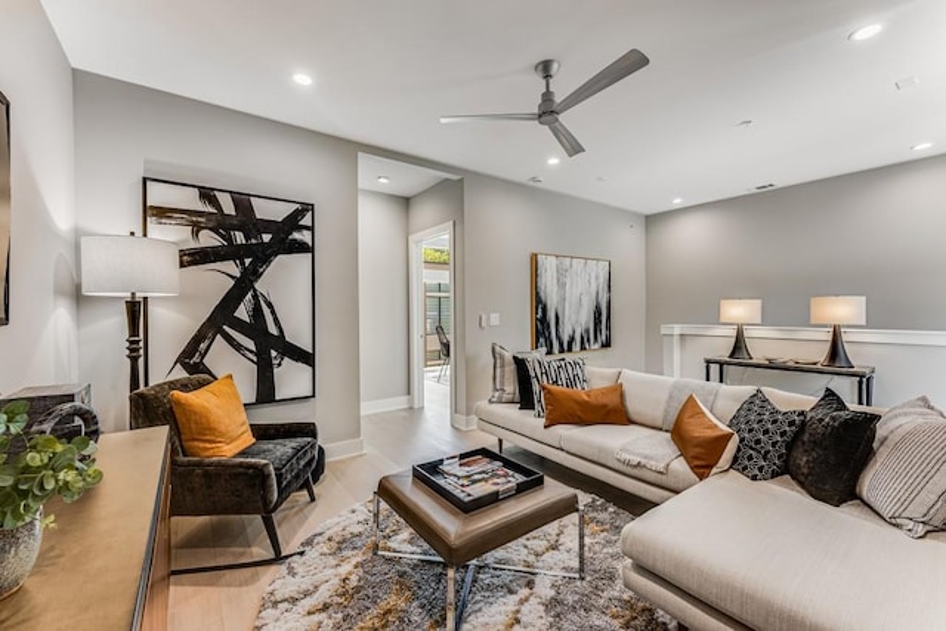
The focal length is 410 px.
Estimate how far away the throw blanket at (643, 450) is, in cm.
240.0
